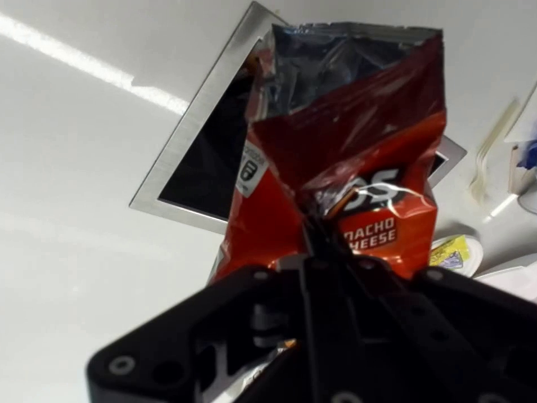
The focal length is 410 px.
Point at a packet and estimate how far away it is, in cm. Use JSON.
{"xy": [347, 107], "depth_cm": 14.1}
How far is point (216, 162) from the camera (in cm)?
34.5
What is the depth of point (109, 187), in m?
0.331
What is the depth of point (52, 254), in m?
0.358
